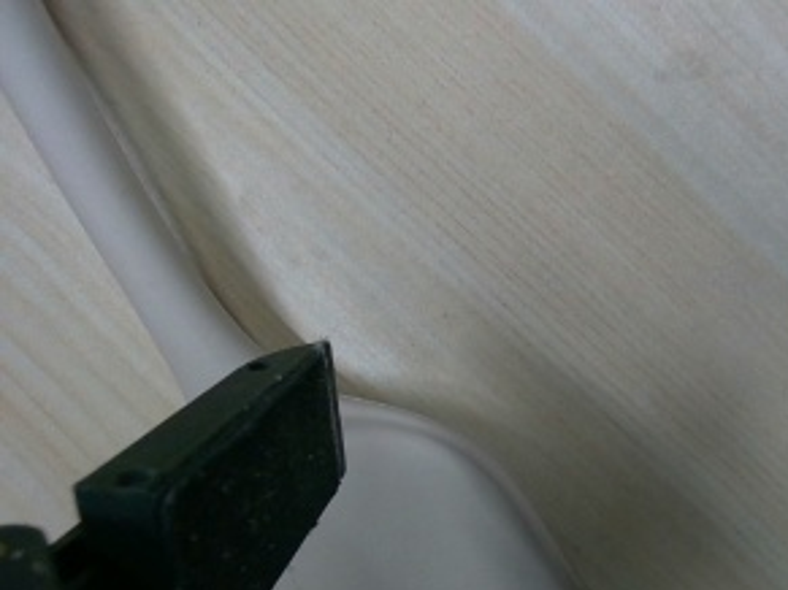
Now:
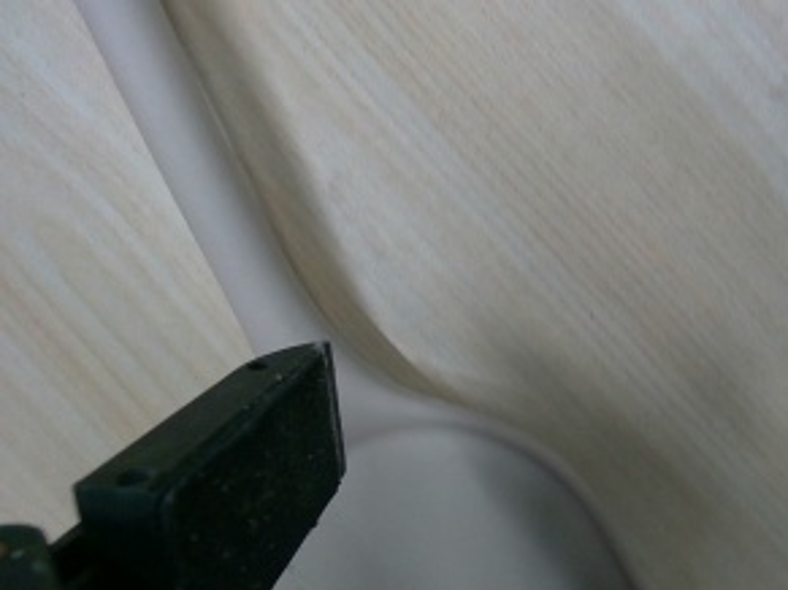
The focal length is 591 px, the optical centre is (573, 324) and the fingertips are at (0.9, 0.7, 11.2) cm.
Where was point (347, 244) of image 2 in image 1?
[263, 256]
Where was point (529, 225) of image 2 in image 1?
[436, 222]
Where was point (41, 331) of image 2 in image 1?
out of view
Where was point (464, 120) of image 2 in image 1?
[365, 127]
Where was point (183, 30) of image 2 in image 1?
[90, 63]
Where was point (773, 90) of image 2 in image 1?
[657, 73]
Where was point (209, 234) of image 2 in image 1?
[125, 257]
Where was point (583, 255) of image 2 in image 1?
[490, 246]
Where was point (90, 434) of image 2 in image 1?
[18, 466]
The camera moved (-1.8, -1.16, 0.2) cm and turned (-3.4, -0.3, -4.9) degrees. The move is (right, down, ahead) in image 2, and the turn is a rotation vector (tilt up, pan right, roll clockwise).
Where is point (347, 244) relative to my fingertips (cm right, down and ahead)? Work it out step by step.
In image 1: (263, 256)
Lens distortion: small
With the camera's turn undone = (263, 256) rotated by (3.4, 0.3, 4.9) degrees = (272, 194)
Disparity in x = 272 - 347 = -75 px
Pixels from centre = 272 - 573 = -301 px
Depth = (focal length * move right - pixels from centre * move ahead) / disparity = (591 * (-1.8) - (-301) * 0.2) / (-75) = (-1063.8 - (-60.2)) / (-75) = -1003.6 / (-75) = 13.4 cm
Right of the camera = (x - centre x) * depth / focal length = (347 - 573) * 13.4 / 591 = -5.1 cm
Down from the camera = (y - centre y) * depth / focal length = (244 - 324) * 13.4 / 591 = -1.8 cm
Offset = (right, down, depth) - fingertips = (-5.1, -1.8, 13.4) - (0.9, 0.7, 11.2) = (-6.0, -2.5, 2.2) cm
Is that point where the fingertips would close? no
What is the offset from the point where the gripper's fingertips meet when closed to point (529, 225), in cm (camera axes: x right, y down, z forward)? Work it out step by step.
In image 1: (436, 222)
Lens distortion: small
With the camera's turn undone = (436, 222) rotated by (3.4, 0.3, 4.9) degrees = (448, 174)
Disparity in x = 448 - 529 = -81 px
Pixels from centre = 448 - 573 = -125 px
Depth = (focal length * move right - pixels from centre * move ahead) / disparity = (591 * (-1.8) - (-125) * 0.2) / (-81) = (-1063.8 - (-25)) / (-81) = -1038.8 / (-81) = 12.8 cm
Right of the camera = (x - centre x) * depth / focal length = (529 - 573) * 12.8 / 591 = -1.0 cm
Down from the camera = (y - centre y) * depth / focal length = (225 - 324) * 12.8 / 591 = -2.1 cm
Offset = (right, down, depth) - fingertips = (-1.0, -2.1, 12.8) - (0.9, 0.7, 11.2) = (-1.9, -2.8, 1.6) cm
Is that point where the fingertips would close? no
